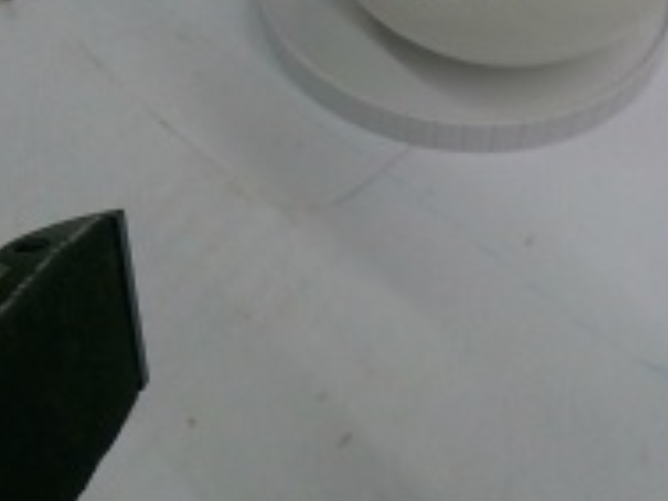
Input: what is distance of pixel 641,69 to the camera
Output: Looks like 0.271 meters.
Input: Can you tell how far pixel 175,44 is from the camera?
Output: Looks like 0.300 meters.
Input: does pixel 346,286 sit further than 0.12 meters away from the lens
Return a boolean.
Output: true
